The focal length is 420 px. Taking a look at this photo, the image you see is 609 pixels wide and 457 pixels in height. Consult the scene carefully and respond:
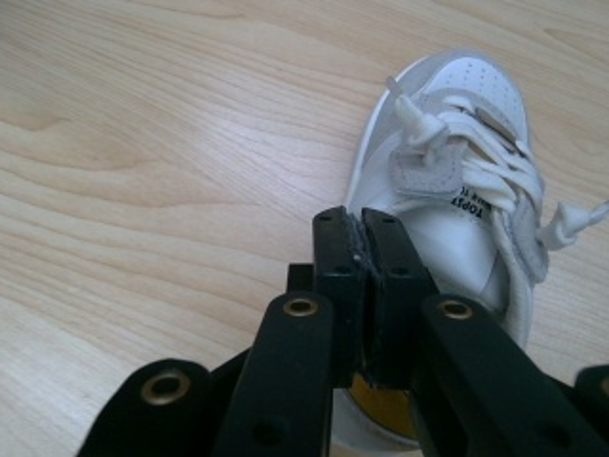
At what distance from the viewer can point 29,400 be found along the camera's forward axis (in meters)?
0.167

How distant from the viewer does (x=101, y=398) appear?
16.7 centimetres

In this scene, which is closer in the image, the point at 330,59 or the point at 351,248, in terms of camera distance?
the point at 351,248

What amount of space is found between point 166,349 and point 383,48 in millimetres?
181

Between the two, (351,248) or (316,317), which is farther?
(351,248)

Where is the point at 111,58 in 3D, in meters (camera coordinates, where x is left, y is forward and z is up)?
(0.102, 0.222, 0.090)

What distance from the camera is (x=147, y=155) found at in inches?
7.94

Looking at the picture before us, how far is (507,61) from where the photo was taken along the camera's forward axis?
213 millimetres

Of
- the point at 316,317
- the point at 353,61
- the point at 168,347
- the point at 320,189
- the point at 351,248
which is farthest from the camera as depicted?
the point at 353,61

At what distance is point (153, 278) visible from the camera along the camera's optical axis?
181mm

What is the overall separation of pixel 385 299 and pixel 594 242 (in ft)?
0.504

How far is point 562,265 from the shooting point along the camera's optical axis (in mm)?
177

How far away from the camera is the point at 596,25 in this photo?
218 mm

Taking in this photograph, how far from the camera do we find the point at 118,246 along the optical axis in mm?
187

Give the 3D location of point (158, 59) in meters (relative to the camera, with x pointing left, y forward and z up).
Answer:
(0.076, 0.220, 0.089)

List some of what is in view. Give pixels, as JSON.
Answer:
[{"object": "loose laces", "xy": [585, 212]}]

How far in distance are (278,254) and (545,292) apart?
0.380 ft

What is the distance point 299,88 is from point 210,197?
0.237 ft
